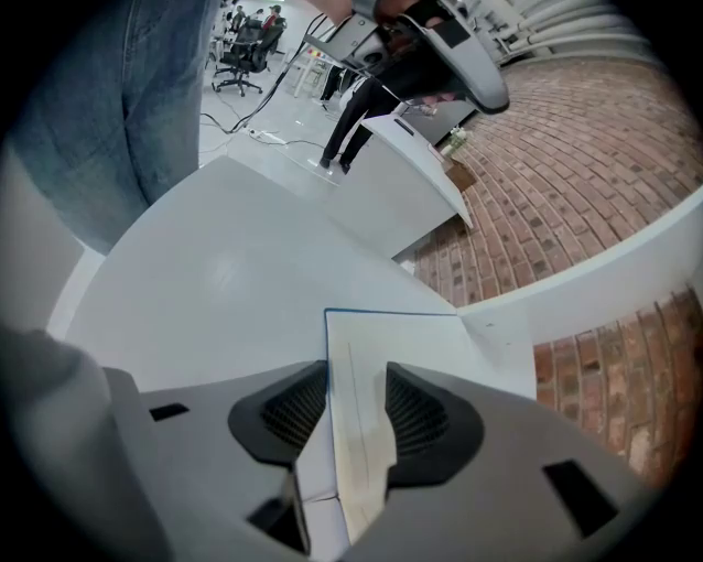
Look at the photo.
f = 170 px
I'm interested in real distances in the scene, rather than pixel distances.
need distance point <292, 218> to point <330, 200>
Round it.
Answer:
0.68 m
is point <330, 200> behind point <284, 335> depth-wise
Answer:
Yep
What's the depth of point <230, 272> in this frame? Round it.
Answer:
0.10 m
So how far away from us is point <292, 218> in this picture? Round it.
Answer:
0.14 m
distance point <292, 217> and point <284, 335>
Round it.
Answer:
0.10 m
